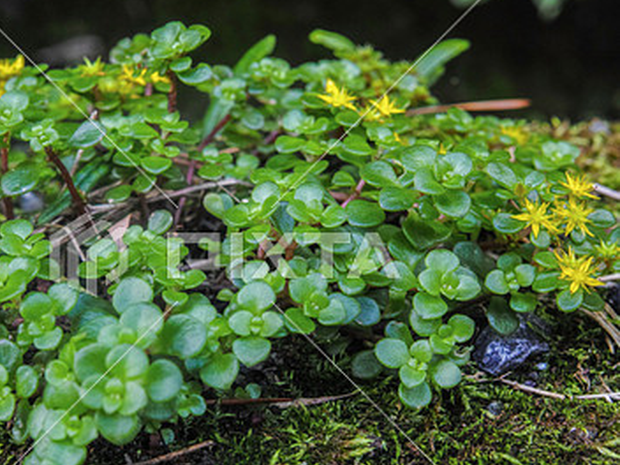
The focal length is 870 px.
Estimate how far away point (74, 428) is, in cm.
22.1
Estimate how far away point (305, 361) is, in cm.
27.6
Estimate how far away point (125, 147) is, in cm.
29.2
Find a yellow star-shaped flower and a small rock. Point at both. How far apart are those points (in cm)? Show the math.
Yellow star-shaped flower: pixel (578, 272), depth ≈ 25.4 cm
Small rock: pixel (508, 347), depth ≈ 27.3 cm
Offset in the image plane ≈ 2.8 cm
Depth offset = 27.3 - 25.4 = 1.9 cm
Distance = √(offset in the image plane² + depth offset²) = √(2.8² + 1.9²) = 3.4 cm
